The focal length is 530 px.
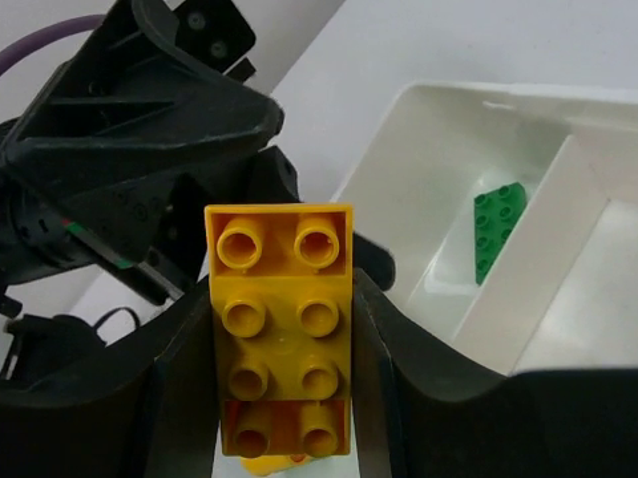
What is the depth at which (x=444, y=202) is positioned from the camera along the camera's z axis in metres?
0.35

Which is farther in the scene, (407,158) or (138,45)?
(407,158)

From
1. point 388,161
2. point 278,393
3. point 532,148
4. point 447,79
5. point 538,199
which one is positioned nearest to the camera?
point 278,393

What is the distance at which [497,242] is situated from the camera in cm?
31.5

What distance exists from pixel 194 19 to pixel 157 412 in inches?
8.82

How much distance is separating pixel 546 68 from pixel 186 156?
1.029ft

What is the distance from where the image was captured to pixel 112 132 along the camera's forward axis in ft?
0.52

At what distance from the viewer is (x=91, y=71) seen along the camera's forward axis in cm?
17.9

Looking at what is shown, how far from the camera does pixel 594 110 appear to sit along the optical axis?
227 millimetres

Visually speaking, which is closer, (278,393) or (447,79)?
(278,393)

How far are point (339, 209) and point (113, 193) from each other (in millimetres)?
106

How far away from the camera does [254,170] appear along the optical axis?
0.26 meters

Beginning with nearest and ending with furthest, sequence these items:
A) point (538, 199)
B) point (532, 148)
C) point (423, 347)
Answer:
point (423, 347) < point (538, 199) < point (532, 148)

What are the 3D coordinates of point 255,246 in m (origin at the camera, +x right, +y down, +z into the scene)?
(-0.014, 0.002, 0.115)

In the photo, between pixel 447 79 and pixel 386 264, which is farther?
pixel 447 79

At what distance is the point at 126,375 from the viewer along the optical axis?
0.254 feet

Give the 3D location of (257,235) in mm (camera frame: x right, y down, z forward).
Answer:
(-13, -1, 110)

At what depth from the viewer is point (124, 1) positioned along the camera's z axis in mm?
197

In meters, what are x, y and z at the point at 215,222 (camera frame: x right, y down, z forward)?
(-0.022, -0.004, 0.114)

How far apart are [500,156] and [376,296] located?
0.795 feet

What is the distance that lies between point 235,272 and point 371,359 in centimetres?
3.9

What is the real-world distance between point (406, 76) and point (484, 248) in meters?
0.22

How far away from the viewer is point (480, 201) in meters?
0.34
